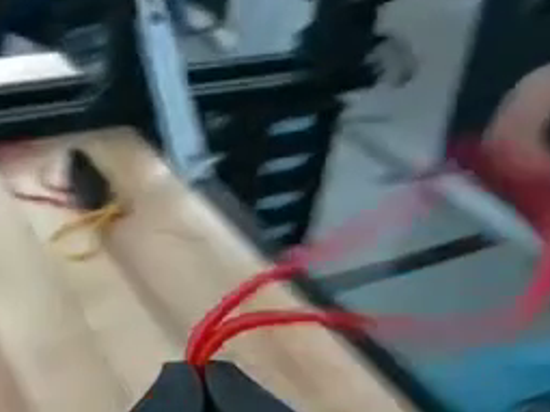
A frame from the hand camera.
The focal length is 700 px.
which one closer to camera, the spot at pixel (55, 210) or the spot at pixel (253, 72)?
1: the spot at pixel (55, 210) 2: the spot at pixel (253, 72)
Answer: 1
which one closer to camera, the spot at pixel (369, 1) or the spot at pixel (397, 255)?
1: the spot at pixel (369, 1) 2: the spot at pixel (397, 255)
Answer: 1
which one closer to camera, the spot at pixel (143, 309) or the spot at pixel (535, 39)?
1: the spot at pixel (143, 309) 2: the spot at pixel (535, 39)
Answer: 1
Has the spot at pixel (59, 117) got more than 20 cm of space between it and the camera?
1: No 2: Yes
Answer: 2
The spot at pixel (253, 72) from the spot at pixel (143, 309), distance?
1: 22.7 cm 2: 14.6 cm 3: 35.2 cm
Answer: 3
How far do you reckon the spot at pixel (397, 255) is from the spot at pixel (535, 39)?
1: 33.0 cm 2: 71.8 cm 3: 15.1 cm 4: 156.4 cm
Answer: 2
